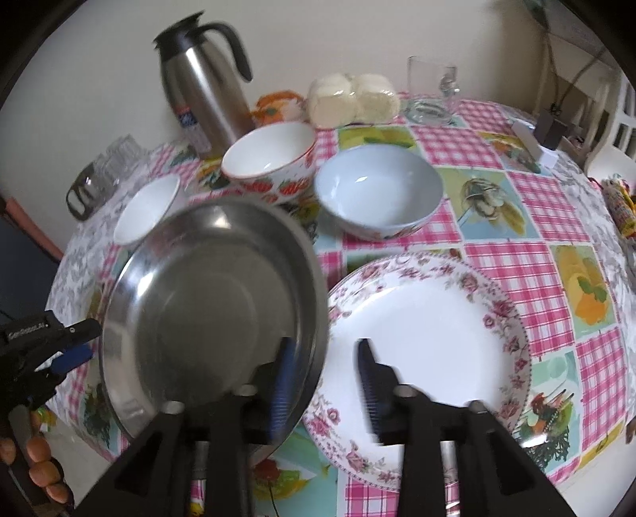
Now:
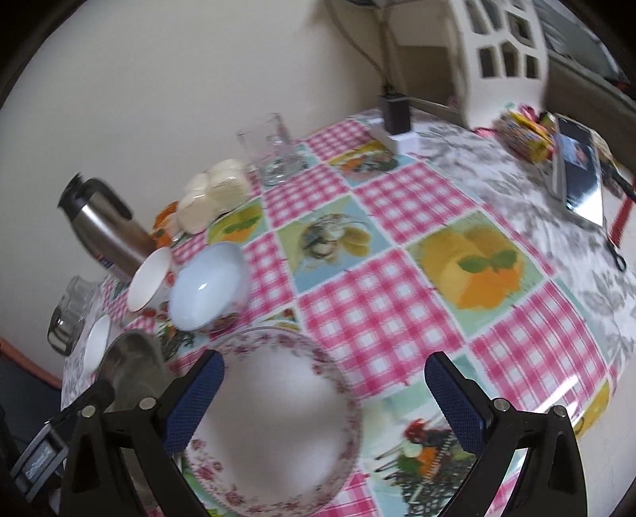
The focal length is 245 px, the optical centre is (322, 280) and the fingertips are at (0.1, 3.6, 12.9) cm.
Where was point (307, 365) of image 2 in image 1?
[480, 314]
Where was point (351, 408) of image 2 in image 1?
[520, 368]
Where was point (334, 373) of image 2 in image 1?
[511, 330]
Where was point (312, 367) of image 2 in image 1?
[483, 318]
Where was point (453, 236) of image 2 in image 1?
[576, 256]
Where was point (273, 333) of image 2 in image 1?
[459, 269]
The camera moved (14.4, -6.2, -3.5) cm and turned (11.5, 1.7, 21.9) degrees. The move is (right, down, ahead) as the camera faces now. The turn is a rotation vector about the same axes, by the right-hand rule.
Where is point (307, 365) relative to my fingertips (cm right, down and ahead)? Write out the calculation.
Same point in image 1: (480, 314)
Lens distortion: too large to triangulate
Depth ~ 20.3 cm
Right of the camera ~ -1.3 cm
Down from the camera ~ 7.4 cm
Offset = (right, down, depth) - fingertips = (-1.3, 7.4, 20.3) - (0.1, 3.6, 12.9) = (-1.4, 3.8, 7.4) cm
Between the fingers? no
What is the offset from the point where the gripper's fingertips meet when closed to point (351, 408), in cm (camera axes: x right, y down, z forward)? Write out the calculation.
Same point in image 1: (520, 368)
Lens distortion: too large to triangulate
Depth ~ 16.2 cm
Right of the camera ~ 2.2 cm
Down from the camera ~ 9.5 cm
Offset = (right, down, depth) - fingertips = (2.2, 9.5, 16.2) - (0.1, 3.6, 12.9) = (2.1, 5.9, 3.3) cm
Between the fingers? no
